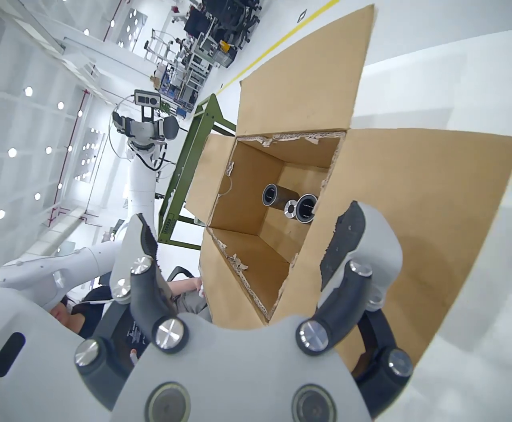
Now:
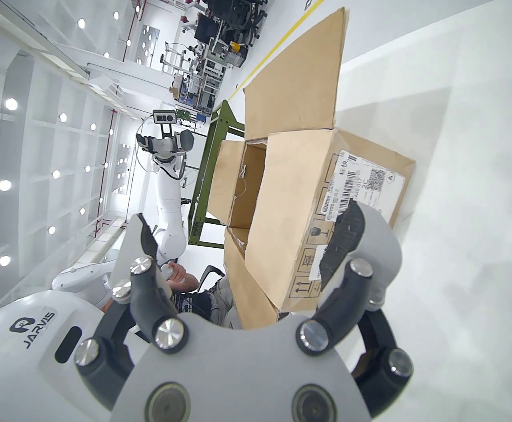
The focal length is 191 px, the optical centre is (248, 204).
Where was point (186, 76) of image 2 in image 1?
[170, 67]
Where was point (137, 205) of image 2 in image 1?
[101, 195]
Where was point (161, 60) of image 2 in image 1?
[145, 47]
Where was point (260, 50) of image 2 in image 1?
[250, 54]
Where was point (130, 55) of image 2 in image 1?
[112, 36]
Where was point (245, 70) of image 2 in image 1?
[232, 71]
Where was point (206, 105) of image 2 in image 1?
[187, 100]
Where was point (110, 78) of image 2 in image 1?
[87, 57]
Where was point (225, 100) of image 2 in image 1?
[213, 94]
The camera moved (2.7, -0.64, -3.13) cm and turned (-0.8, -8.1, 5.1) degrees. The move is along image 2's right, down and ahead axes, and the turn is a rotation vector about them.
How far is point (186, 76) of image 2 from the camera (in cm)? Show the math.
In image 1: (170, 67)
Lens distortion: too large to triangulate
Depth by eye ≈ 516.0 cm
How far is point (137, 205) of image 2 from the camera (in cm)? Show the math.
In image 1: (101, 195)
Lens distortion: small
Corrected for the turn = (101, 195) rotated by (0.8, 8.1, -5.1) degrees = (140, 204)
Disparity in x = 140 - 137 = 3 px, too small to triangulate
Depth by eye ≈ 647.8 cm
